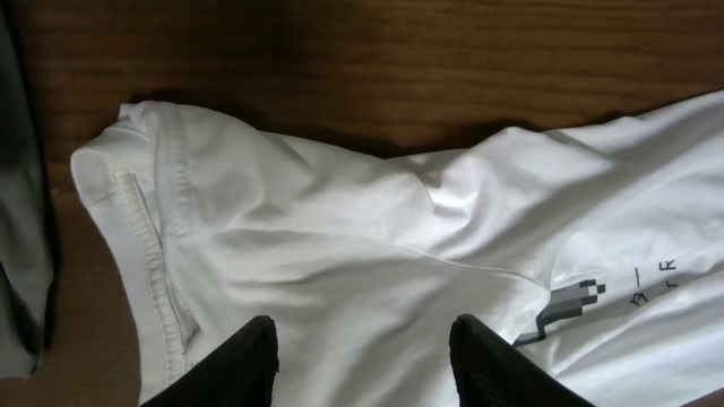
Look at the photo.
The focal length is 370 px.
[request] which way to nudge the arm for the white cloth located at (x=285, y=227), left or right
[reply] left
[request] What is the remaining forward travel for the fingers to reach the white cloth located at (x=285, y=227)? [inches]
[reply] 3.9
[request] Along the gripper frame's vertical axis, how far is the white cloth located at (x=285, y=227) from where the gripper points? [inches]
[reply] down: 1.0
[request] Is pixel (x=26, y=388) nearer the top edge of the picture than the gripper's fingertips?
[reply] no
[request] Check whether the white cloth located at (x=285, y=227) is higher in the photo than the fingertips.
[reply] yes
